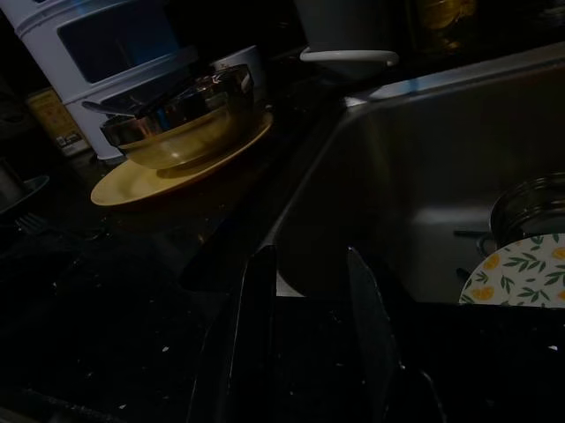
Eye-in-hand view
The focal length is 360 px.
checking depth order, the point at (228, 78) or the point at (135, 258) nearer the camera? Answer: The point at (135, 258)
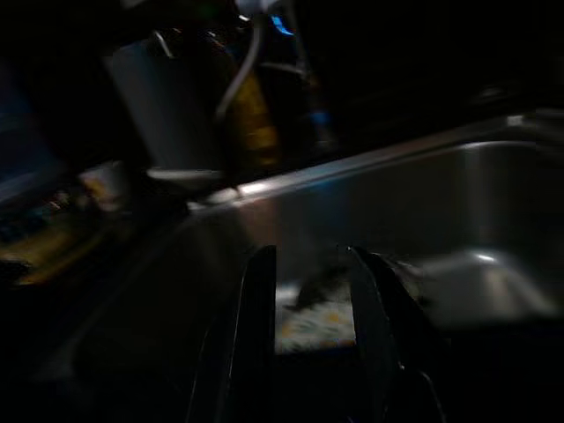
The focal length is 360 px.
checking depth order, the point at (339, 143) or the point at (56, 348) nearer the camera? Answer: The point at (56, 348)
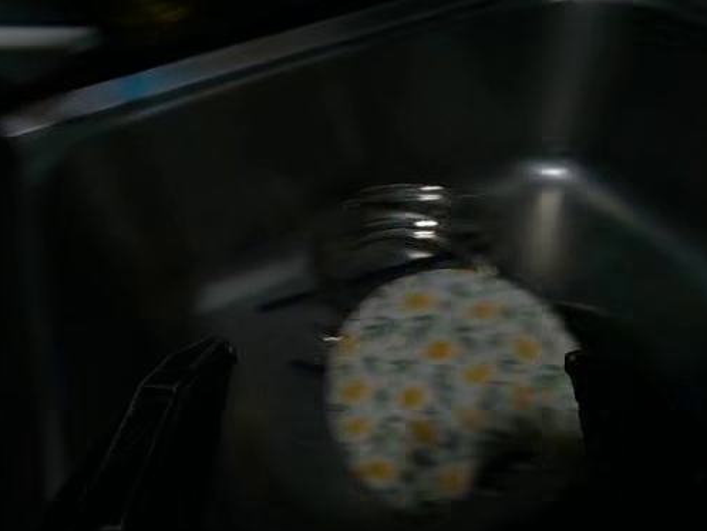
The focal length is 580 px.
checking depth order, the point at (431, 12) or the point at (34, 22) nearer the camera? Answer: The point at (34, 22)
